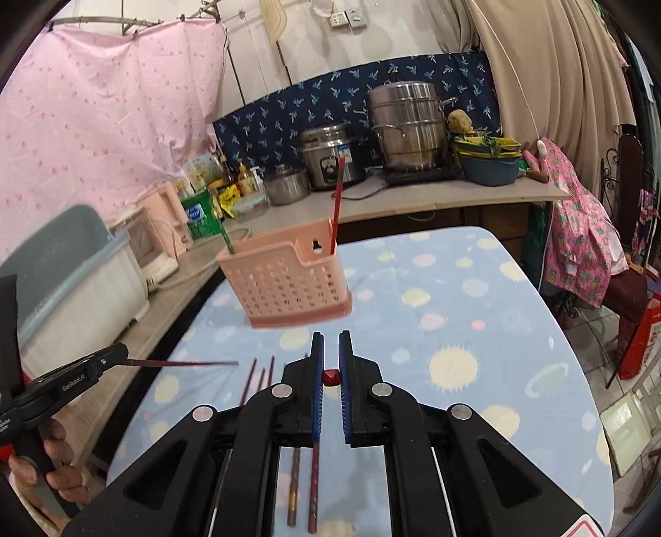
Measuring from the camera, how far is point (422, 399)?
0.827ft

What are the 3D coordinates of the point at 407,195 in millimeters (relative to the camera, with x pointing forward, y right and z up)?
(741, 231, 255)

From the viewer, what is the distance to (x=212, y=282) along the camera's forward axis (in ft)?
2.088

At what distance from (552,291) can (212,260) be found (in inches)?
47.66

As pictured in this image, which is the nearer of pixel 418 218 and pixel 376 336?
pixel 376 336

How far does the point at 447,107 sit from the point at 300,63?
2.511 ft

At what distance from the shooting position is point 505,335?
0.917ft

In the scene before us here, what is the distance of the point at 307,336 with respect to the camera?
1.277 ft

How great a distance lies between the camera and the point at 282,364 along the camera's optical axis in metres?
0.353

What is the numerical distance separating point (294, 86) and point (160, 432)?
52.71 inches

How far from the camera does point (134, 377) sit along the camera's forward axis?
13.53 inches

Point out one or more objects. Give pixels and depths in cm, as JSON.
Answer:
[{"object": "bright red chopstick", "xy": [331, 377], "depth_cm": 11.3}]

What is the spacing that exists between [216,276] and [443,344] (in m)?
0.590

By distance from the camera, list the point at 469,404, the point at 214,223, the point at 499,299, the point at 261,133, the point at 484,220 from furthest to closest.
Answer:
1. the point at 261,133
2. the point at 214,223
3. the point at 484,220
4. the point at 499,299
5. the point at 469,404

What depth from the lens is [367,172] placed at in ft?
3.695

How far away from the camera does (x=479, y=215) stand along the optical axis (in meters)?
0.740

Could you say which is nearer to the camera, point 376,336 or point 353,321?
point 376,336

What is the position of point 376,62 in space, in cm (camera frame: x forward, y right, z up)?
(84.0, 20.0, 97.5)
